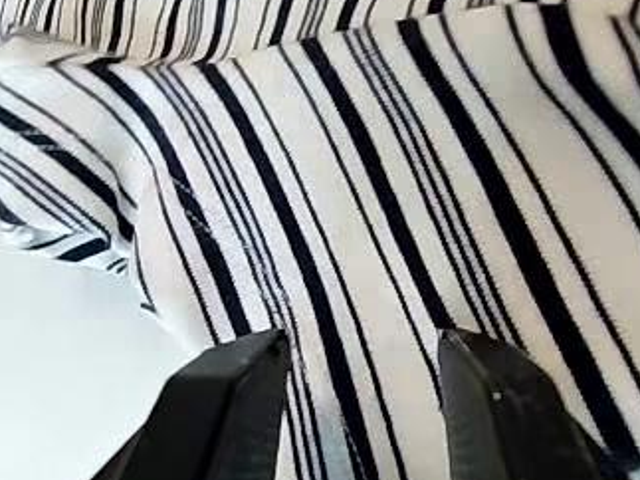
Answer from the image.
Estimate the distance from the camera to the spot at (193, 365). [centimetres] Digits only. 7.7
Measured from the camera, is the spot at (262, 471) farther than the spot at (502, 211)? (yes/no) no
Which one is more distant from the lens: the spot at (161, 294) or the spot at (68, 58)? spot at (68, 58)
